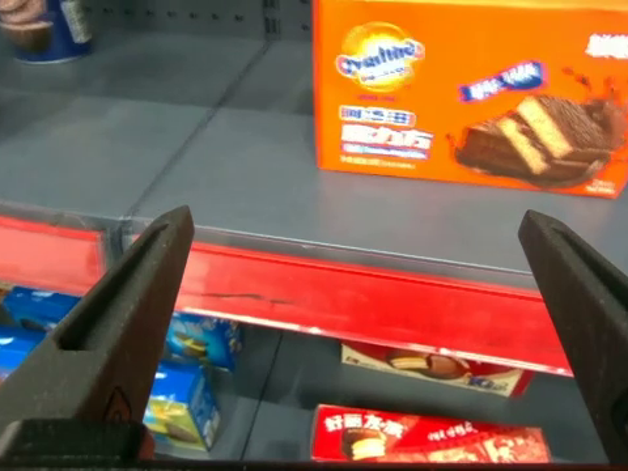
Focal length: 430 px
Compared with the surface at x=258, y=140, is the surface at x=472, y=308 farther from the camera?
nope

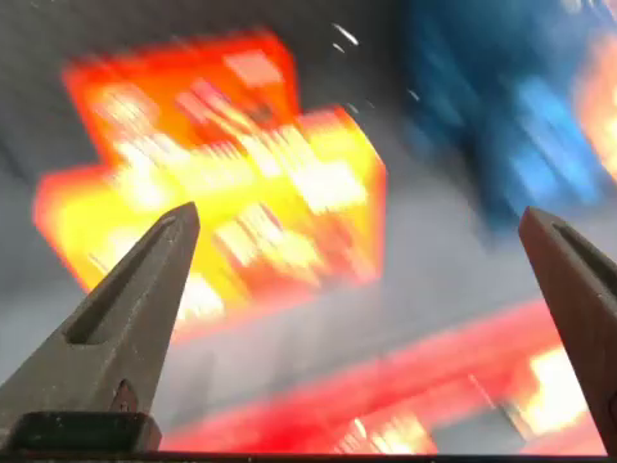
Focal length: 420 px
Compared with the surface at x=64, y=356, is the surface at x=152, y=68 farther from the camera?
yep

